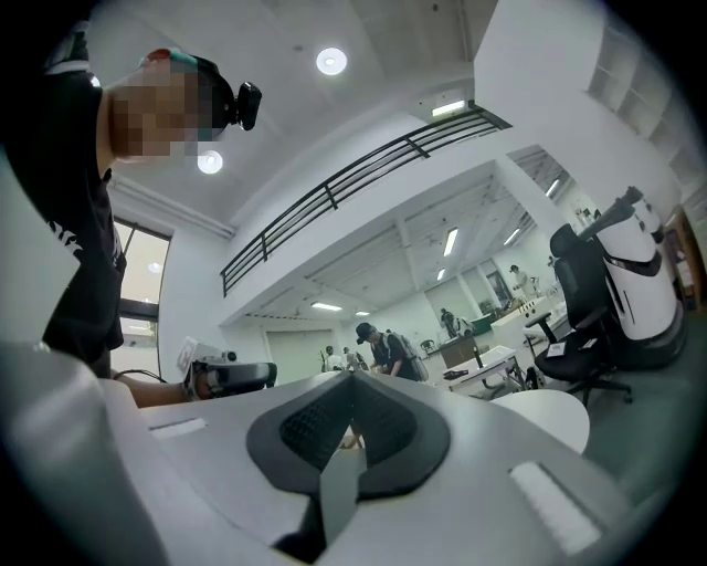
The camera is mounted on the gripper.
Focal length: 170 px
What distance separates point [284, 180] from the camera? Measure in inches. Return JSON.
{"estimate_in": 133.2}
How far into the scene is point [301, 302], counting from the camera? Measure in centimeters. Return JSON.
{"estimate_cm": 392.6}
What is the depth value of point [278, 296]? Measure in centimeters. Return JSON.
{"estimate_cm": 327.5}
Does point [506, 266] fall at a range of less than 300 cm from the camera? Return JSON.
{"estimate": false}
